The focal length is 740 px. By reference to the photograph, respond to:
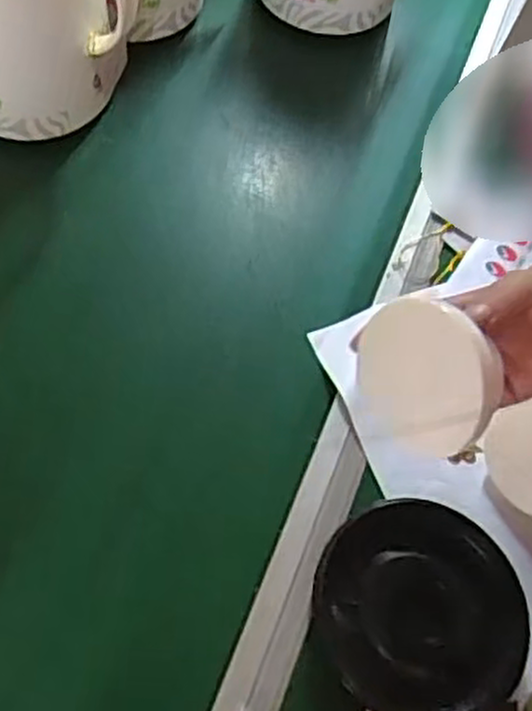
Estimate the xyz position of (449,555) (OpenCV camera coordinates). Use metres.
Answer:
(0.130, 0.141, 0.573)

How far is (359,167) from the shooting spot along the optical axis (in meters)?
0.748

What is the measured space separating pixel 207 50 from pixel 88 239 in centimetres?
27.0

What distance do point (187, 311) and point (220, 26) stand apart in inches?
13.76

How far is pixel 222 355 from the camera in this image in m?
0.653

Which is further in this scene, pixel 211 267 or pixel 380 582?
pixel 211 267

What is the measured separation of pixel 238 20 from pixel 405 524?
21.76 inches

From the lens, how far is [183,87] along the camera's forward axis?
75.8cm

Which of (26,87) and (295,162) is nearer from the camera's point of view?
(26,87)

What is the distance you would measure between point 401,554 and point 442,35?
589mm

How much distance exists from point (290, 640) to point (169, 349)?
246mm

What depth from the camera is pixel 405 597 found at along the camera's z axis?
0.566 metres

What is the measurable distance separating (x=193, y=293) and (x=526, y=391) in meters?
0.305

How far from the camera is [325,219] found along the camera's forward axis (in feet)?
2.357

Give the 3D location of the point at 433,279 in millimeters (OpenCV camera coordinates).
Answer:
(152, -71, 692)

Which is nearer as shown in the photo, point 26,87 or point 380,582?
point 380,582

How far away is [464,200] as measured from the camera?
0.754 meters

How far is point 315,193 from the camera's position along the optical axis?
731 millimetres

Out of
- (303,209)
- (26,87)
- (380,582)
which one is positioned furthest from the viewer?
(303,209)

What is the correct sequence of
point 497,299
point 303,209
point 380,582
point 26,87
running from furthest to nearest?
point 303,209 → point 26,87 → point 380,582 → point 497,299

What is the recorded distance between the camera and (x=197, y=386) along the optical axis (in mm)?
650

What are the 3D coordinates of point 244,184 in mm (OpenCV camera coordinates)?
(-21, -169, 723)

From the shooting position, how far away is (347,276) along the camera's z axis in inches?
27.07
